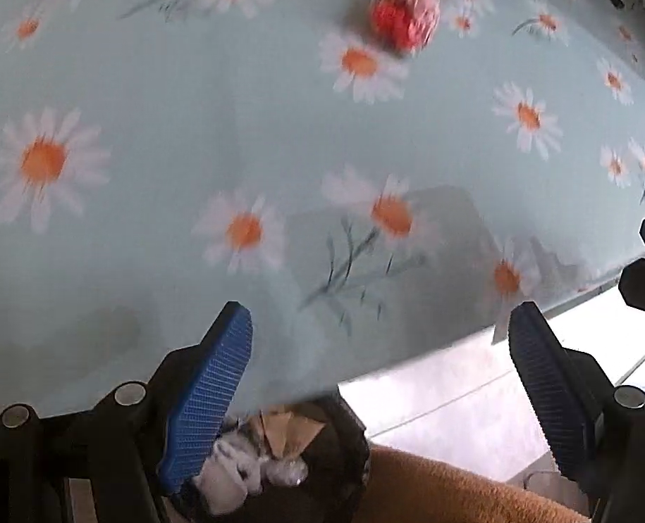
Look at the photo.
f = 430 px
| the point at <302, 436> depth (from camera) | 0.541 meters. |
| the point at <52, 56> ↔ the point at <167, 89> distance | 0.072 meters. |
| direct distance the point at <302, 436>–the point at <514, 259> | 0.409 meters. |
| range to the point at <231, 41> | 0.217 meters. |
